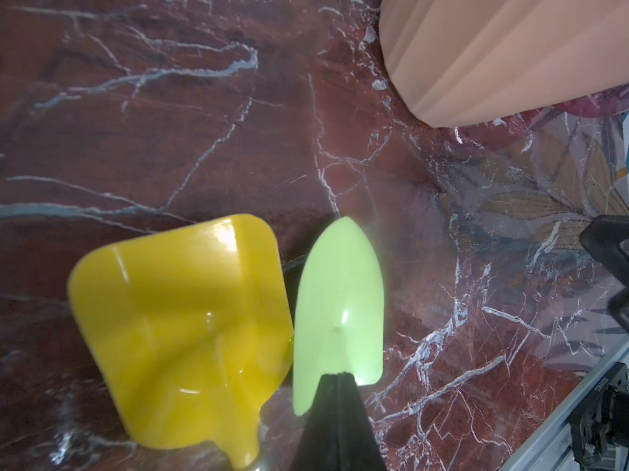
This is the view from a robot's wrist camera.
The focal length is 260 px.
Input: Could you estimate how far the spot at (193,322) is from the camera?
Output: 11.7 cm
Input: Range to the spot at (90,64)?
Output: 11.3 cm
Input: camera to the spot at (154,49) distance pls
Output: 12.3 cm
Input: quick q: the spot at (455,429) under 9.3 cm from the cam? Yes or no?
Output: No
